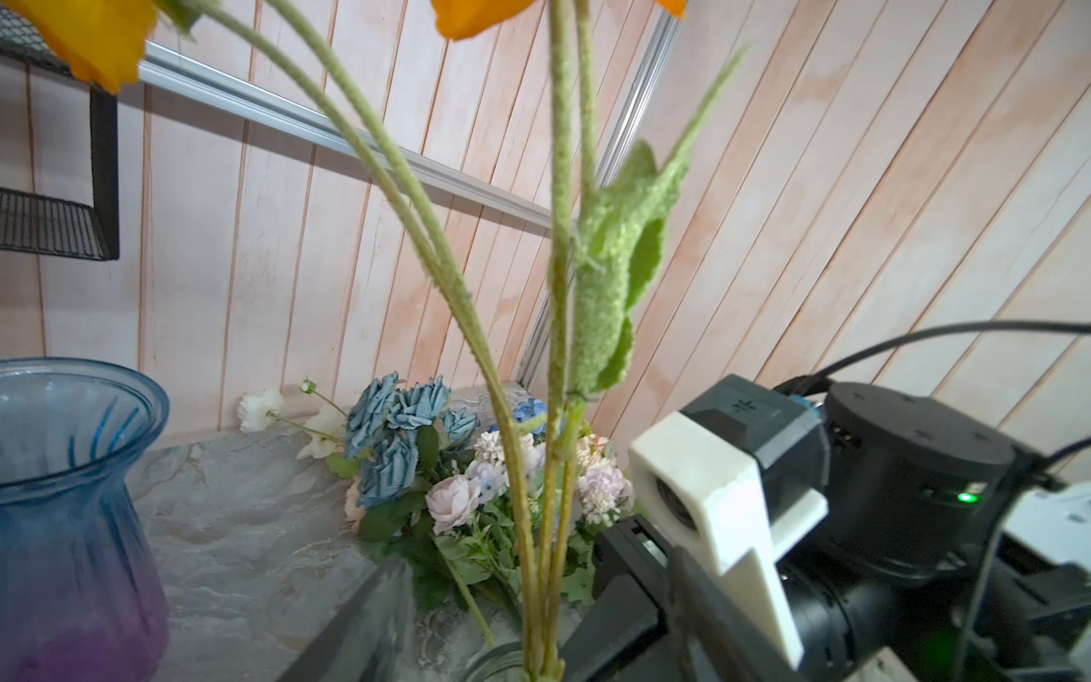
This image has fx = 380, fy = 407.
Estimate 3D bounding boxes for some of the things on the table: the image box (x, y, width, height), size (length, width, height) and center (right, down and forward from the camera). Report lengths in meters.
blue artificial flower: [357, 431, 62, 77]; [0.053, 0.048, 0.123]; [-0.186, 0.161, 0.419] m

